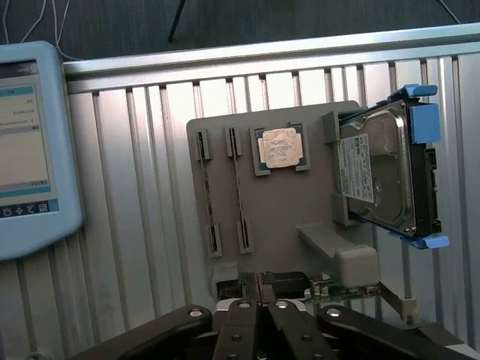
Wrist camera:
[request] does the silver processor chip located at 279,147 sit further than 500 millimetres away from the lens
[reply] Nope
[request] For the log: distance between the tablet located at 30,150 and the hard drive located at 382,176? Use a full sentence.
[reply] The distance from the tablet located at 30,150 to the hard drive located at 382,176 is 352 millimetres.
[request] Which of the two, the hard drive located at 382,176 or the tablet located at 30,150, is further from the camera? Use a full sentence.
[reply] Between the hard drive located at 382,176 and the tablet located at 30,150, the one lying at greater depth is the tablet.
